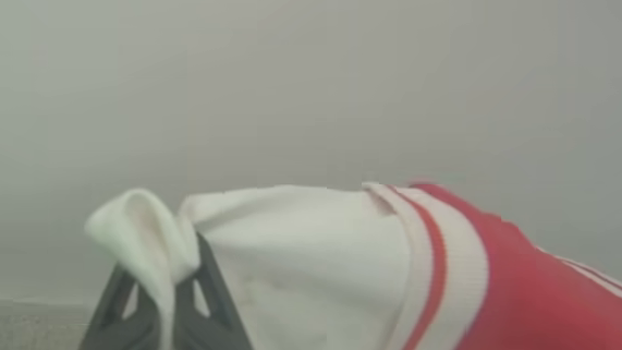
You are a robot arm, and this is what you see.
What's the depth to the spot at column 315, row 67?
37.2 cm
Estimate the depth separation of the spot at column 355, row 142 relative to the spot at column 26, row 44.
8.9 cm
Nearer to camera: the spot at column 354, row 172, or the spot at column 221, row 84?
The spot at column 221, row 84
